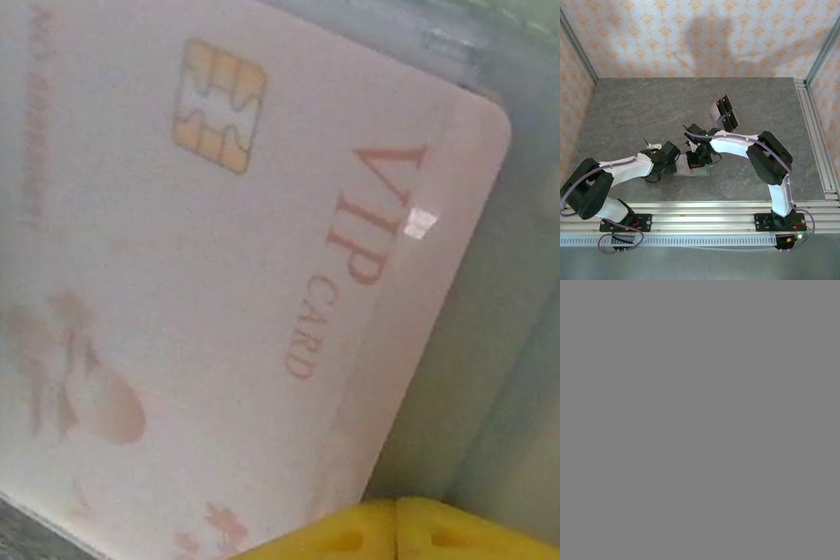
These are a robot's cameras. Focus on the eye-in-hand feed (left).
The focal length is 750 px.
The segment joining the pink card located at (x=214, y=315) and pixel (x=168, y=39) has a length of thirty-three millimetres.
From the lens, pixel (x=330, y=318) is about eighty-eight millimetres away.
The pink card located at (x=214, y=315) lies at roughly ninety-seven millimetres from the camera.
In this image, the depth of pixel (x=168, y=39) is roughly eighty-three millimetres.
